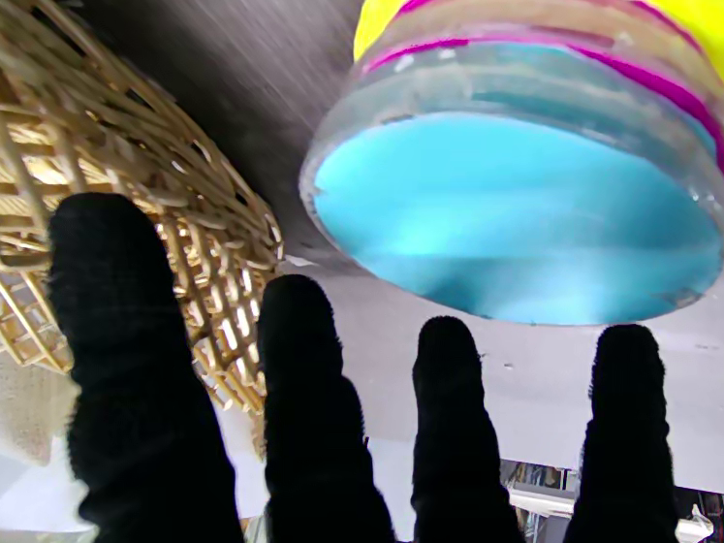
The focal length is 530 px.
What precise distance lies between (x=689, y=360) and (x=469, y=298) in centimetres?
19.8

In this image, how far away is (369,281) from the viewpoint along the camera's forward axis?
278 mm

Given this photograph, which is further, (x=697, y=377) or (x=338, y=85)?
(x=697, y=377)

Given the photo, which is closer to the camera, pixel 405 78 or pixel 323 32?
pixel 405 78

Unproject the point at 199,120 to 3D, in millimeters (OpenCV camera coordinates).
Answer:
(-54, -51, 189)

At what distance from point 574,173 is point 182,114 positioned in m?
0.139

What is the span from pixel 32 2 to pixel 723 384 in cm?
35.7

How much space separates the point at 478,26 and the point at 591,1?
0.061 ft

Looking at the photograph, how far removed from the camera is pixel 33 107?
130 mm

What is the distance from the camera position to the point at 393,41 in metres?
0.097

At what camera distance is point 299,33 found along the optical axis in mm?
141

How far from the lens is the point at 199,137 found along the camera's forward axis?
188mm

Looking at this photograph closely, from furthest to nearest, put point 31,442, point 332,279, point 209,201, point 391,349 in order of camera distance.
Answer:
point 31,442
point 391,349
point 332,279
point 209,201

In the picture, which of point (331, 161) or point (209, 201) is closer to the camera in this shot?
point (331, 161)

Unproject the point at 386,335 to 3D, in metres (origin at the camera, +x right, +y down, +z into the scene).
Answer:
(0.018, 0.043, 0.354)

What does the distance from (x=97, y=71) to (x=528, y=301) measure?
135 mm

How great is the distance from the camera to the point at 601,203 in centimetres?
8.9

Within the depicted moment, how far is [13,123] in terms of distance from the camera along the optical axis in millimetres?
131

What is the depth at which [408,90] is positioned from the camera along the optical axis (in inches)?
3.41

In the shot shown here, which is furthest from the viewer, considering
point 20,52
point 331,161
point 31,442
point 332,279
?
point 31,442

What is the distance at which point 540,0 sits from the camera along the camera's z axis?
83 mm

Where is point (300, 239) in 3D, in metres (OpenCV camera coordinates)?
(-0.027, -0.015, 0.252)

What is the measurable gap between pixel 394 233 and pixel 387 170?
0.024m
